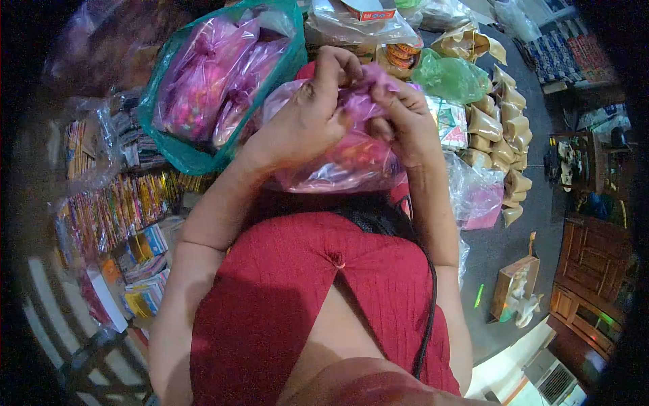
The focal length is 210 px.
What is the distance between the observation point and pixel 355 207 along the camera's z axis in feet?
1.121

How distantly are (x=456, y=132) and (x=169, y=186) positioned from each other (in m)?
1.063

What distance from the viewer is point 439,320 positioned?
0.167m

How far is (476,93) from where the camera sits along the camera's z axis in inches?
23.64

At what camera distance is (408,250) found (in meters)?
0.233

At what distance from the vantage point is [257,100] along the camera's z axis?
0.820 ft

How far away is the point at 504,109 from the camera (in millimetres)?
601

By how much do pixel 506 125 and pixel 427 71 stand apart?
1.395ft

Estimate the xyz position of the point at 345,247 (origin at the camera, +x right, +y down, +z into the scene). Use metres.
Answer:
(0.018, 0.038, 0.208)

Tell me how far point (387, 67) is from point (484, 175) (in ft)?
1.935

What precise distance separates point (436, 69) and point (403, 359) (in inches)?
34.79

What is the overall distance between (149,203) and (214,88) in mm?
413

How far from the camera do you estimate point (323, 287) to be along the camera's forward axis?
16.8 centimetres

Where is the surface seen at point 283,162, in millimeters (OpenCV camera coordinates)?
(-39, -41, 182)

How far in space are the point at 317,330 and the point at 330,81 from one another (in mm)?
200

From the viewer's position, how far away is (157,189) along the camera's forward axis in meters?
0.469

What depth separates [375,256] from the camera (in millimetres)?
208

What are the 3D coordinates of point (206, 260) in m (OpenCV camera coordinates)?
(-0.141, 0.060, 0.211)
